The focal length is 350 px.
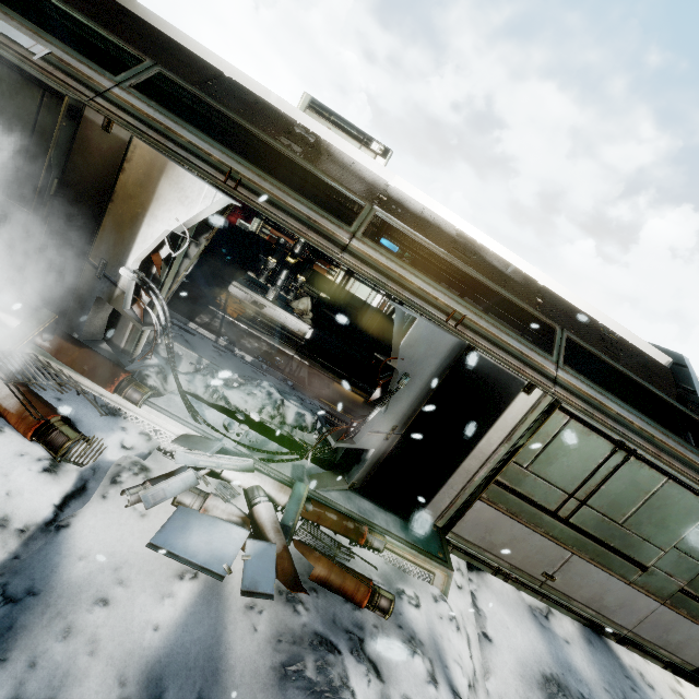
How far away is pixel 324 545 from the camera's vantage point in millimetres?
4398

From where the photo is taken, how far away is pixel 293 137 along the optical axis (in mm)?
6242

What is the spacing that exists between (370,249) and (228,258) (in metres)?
9.88

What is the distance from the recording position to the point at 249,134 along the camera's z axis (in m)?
8.88

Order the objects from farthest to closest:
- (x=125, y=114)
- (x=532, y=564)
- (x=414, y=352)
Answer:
(x=532, y=564)
(x=125, y=114)
(x=414, y=352)

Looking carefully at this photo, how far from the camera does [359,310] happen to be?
1303cm

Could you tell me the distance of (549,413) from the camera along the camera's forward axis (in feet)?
16.0

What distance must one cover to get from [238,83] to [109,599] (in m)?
7.78

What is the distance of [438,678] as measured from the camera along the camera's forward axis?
3492 mm

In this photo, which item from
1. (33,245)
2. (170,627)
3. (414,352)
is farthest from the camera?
(33,245)

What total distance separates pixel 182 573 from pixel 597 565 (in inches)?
236

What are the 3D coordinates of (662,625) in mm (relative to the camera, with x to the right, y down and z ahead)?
(5131, 4522, 5730)

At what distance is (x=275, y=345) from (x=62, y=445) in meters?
6.37

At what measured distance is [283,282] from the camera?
37.4 ft

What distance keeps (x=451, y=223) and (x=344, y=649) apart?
6.92 metres

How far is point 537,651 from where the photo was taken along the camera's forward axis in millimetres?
4809

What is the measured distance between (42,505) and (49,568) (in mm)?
557

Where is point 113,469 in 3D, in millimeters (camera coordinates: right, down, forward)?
(-2538, 1284, 3752)

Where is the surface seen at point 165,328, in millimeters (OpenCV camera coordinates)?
(-2252, -261, 4277)

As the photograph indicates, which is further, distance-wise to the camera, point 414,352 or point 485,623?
point 485,623

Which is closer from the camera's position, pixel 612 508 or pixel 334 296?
pixel 612 508

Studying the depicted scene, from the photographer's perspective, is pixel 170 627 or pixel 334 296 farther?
pixel 334 296

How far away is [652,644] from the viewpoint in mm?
5855
